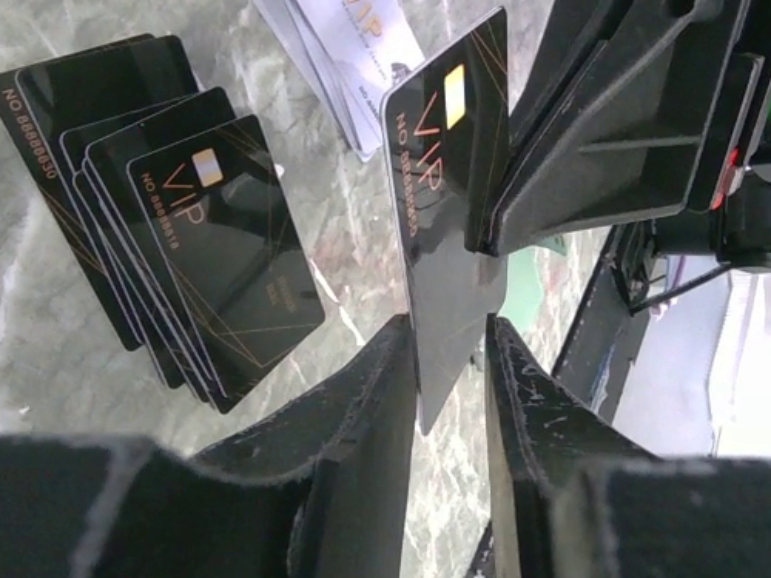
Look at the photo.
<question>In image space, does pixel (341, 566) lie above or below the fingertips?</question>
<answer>Below.</answer>
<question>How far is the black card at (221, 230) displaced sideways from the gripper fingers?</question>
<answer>Left 82 millimeters.</answer>
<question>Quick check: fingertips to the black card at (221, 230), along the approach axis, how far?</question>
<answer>About 65 millimeters.</answer>
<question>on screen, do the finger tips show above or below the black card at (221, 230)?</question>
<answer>Below.</answer>
